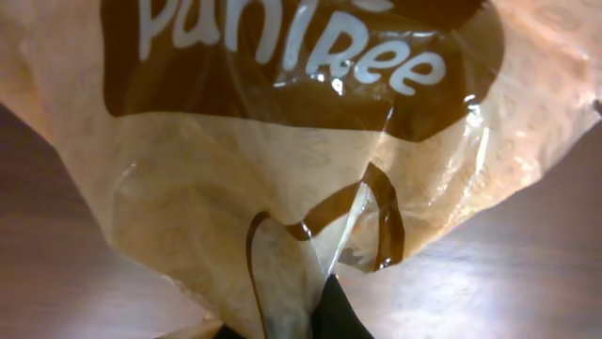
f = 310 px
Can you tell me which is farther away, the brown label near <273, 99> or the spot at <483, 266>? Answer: The spot at <483, 266>
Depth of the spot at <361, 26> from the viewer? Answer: 21.7 centimeters
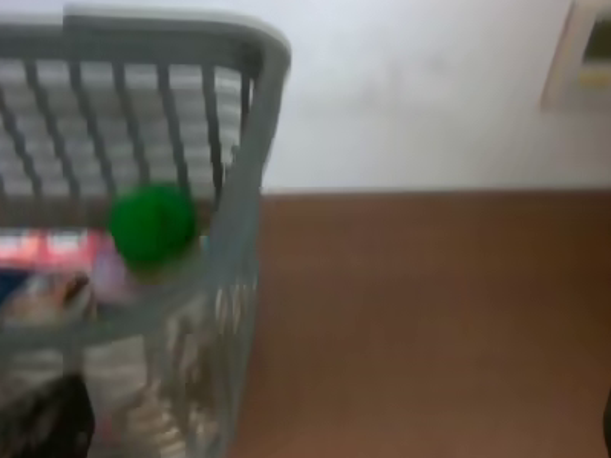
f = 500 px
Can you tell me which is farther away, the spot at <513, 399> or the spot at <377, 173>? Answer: The spot at <377, 173>
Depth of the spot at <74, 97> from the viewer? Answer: 43.5 centimeters
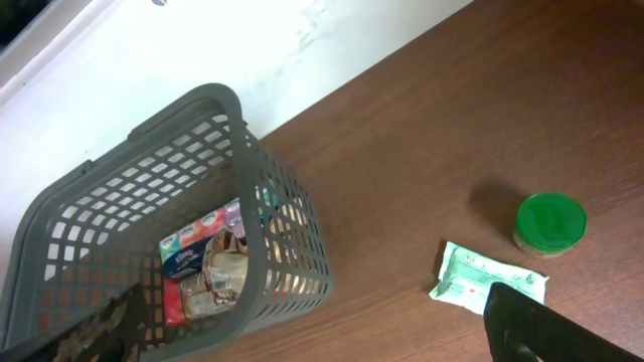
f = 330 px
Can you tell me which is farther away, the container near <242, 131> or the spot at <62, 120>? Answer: The spot at <62, 120>
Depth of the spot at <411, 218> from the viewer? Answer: 52.0 centimeters
